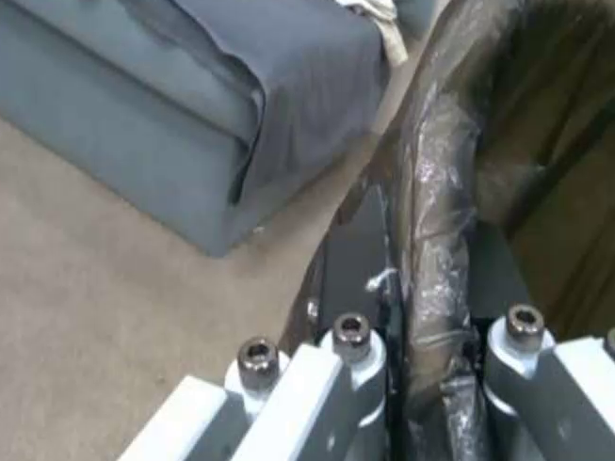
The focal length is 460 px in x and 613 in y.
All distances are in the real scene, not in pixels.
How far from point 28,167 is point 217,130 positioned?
34.0 centimetres

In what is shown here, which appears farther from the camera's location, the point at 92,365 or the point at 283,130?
the point at 283,130

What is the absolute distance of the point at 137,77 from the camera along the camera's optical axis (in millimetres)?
664

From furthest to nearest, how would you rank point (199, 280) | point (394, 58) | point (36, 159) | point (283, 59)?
point (394, 58) → point (36, 159) → point (199, 280) → point (283, 59)

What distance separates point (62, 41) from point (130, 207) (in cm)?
20.7

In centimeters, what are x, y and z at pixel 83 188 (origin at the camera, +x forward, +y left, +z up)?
(76.3, 35.2, 5.0)

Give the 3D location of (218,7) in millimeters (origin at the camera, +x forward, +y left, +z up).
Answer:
(638, 119, 228)

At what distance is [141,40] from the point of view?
0.642m

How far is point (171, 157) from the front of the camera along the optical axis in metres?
0.691

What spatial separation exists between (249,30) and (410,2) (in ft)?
2.062

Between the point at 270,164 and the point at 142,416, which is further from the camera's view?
the point at 270,164

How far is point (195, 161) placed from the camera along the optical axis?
2.209ft

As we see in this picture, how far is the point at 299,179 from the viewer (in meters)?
0.849

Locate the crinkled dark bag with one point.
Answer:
(438, 256)

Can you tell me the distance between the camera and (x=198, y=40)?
1.992 feet

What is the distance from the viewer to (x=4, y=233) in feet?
2.114

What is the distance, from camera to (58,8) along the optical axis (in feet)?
2.257

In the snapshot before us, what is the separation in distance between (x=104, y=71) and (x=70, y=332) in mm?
297
